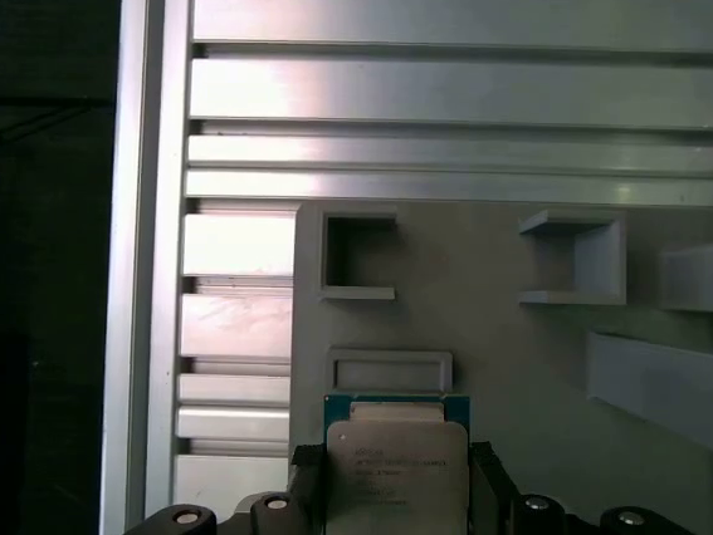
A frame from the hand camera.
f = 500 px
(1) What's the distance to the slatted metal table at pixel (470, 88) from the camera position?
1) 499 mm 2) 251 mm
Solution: 2) 251 mm
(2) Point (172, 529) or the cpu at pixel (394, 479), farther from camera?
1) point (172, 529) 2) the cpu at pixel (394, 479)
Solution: 2) the cpu at pixel (394, 479)
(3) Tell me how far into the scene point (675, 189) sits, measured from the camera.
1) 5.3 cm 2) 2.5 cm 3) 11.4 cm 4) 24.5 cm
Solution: 4) 24.5 cm
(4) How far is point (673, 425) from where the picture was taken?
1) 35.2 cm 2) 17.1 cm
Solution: 2) 17.1 cm
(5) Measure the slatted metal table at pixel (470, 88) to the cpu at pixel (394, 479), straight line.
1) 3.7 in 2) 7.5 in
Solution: 2) 7.5 in
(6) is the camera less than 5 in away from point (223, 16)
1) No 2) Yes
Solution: 1) No
